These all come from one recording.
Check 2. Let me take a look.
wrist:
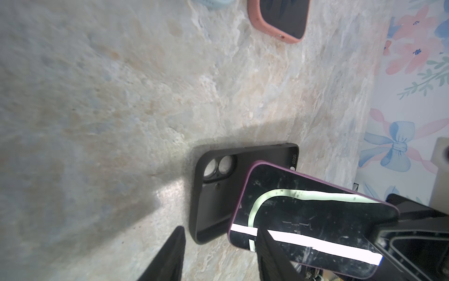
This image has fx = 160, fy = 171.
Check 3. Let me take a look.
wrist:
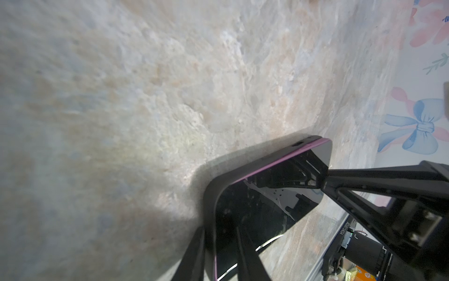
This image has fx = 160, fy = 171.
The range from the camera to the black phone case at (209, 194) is 8.7 centimetres.
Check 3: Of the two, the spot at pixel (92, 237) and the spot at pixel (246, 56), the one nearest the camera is the spot at pixel (92, 237).
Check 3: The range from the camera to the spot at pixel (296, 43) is 11.7 centimetres.
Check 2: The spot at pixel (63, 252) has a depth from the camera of 8.0 centimetres.
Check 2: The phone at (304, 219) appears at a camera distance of 13.0 centimetres.
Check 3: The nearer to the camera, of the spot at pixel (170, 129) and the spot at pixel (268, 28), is the spot at pixel (170, 129).
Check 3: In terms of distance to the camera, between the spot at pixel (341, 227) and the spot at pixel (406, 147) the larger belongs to the spot at pixel (406, 147).
